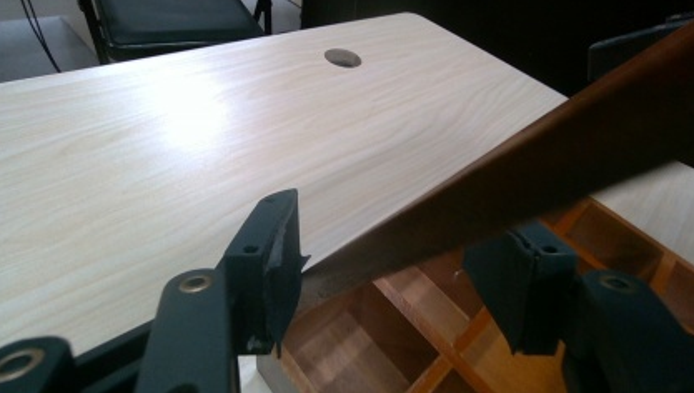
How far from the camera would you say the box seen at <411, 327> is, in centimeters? 18.2 centimeters
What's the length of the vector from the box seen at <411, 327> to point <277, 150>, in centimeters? 20.3 centimeters
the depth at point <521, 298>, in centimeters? 7.4 centimeters
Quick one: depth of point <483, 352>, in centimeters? 22.8 centimeters
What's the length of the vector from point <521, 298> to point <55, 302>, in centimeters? 24.3 centimeters
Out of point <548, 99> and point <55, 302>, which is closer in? point <55, 302>
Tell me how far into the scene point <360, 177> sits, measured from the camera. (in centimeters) 32.2 centimeters
